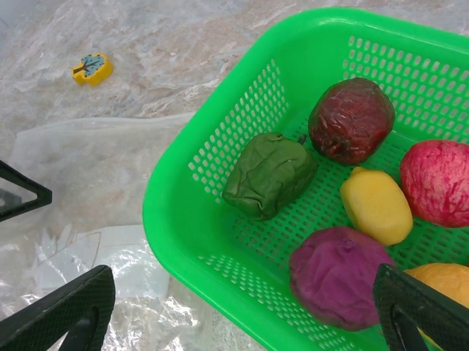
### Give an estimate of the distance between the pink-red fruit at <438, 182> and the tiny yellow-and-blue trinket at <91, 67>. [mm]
436

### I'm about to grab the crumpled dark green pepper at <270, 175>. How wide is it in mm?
67

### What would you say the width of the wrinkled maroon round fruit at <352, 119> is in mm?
65

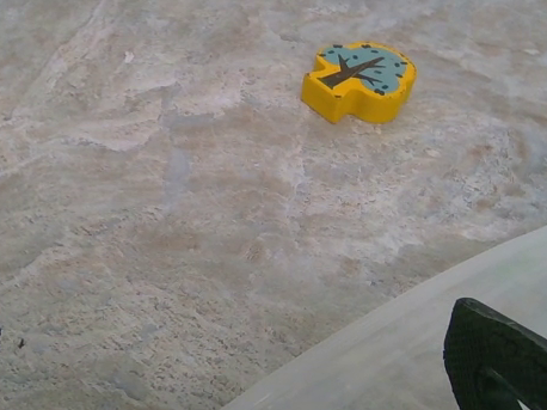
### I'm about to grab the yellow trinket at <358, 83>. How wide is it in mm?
52

